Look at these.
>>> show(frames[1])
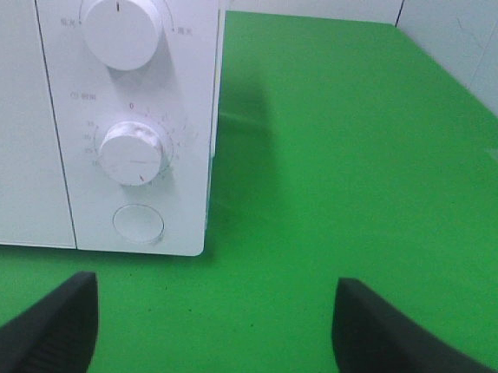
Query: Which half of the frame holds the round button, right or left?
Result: left
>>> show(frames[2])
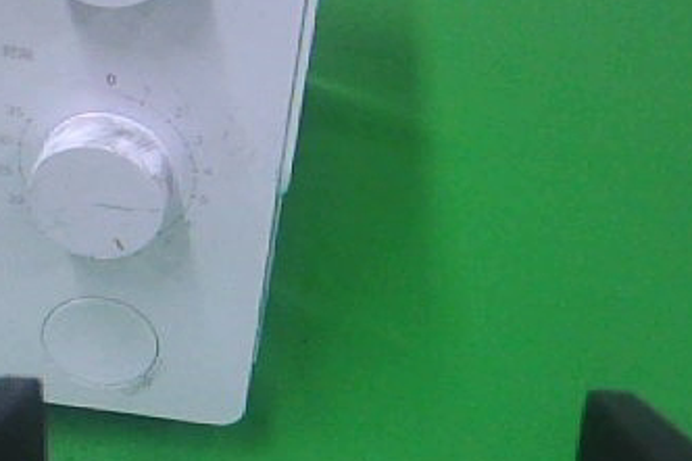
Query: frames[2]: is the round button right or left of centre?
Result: left
